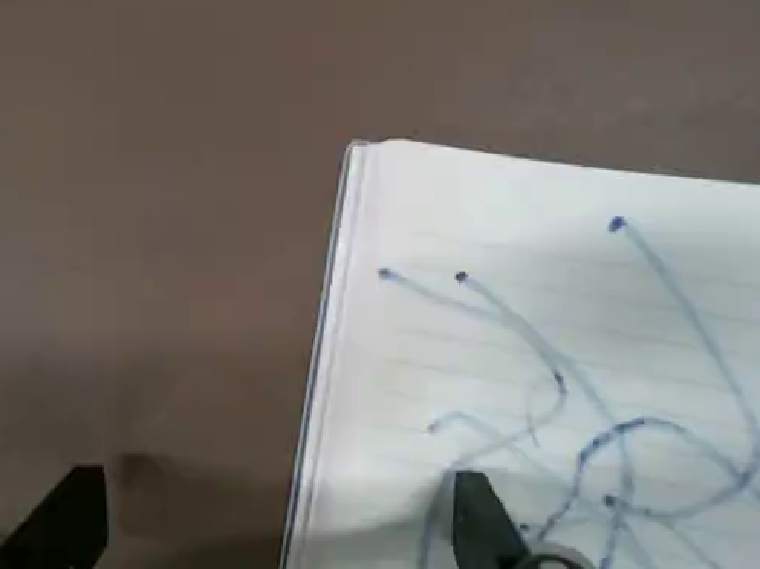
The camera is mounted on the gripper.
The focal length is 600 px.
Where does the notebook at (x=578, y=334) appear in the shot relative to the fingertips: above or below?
above
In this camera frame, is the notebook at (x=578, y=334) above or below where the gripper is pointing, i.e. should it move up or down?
up
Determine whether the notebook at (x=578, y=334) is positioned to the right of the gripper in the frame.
yes
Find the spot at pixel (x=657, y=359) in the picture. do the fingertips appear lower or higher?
lower
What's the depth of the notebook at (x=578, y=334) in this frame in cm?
about 14.3 centimeters
